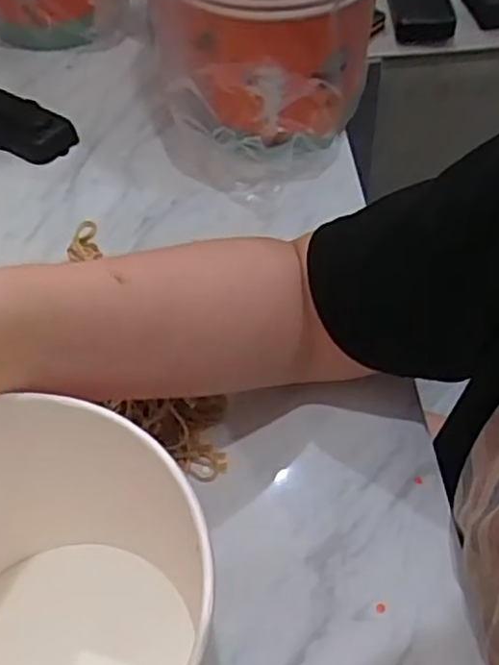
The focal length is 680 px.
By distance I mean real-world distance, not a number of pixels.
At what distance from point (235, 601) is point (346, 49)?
0.403 meters

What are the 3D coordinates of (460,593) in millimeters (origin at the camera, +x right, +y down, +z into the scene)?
(115, 143, 361)

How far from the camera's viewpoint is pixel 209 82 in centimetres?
50.2

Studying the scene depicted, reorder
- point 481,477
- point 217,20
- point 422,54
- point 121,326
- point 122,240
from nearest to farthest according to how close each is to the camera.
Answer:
point 121,326, point 481,477, point 217,20, point 122,240, point 422,54

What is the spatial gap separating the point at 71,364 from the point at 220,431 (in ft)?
0.492

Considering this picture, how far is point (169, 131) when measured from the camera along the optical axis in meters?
0.620

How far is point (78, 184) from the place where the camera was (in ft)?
1.910

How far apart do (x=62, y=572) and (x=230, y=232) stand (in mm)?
291

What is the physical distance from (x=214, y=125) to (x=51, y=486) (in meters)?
0.304

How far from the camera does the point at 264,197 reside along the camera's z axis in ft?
1.835

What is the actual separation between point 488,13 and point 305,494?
70.4 cm

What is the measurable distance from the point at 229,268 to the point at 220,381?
0.202 ft

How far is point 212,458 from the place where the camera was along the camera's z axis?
0.417 metres

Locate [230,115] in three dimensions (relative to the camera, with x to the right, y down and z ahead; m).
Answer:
(-0.014, -0.166, 0.534)

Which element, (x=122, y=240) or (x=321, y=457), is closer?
(x=321, y=457)

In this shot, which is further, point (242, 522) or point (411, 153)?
point (411, 153)

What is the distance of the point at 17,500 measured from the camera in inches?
14.61

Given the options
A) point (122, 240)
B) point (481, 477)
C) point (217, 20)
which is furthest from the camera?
point (122, 240)

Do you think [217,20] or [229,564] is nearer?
[229,564]

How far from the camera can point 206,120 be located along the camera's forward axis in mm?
535

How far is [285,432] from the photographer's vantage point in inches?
16.90

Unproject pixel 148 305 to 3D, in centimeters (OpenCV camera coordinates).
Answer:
(-4.6, -1.2, 31.7)

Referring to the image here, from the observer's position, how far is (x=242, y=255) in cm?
37.7
